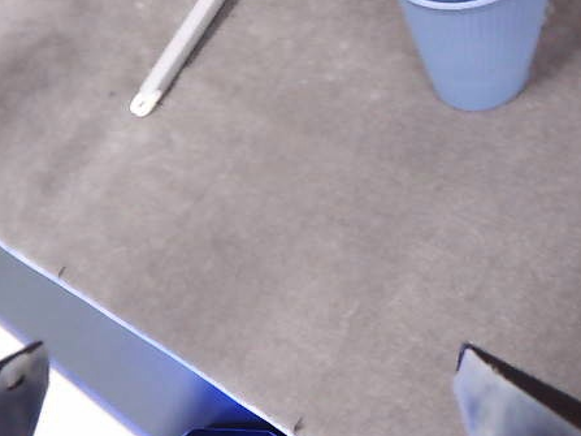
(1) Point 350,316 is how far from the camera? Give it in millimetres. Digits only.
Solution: 350
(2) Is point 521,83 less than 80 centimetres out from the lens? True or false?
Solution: True
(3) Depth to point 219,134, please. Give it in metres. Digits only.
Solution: 0.441
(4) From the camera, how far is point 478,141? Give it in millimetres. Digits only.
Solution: 370
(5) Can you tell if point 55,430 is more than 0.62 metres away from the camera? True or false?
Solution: False
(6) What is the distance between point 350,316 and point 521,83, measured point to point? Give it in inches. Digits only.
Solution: 6.8
